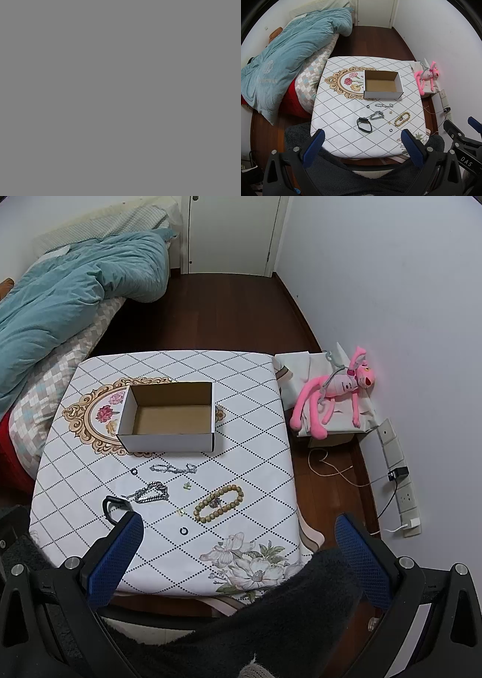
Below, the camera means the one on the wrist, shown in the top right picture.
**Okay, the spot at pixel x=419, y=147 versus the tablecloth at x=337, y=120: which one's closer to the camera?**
The spot at pixel x=419, y=147.

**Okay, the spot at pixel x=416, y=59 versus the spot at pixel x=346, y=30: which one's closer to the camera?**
The spot at pixel x=346, y=30.

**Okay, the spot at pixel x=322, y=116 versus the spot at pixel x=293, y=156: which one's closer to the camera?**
The spot at pixel x=293, y=156.

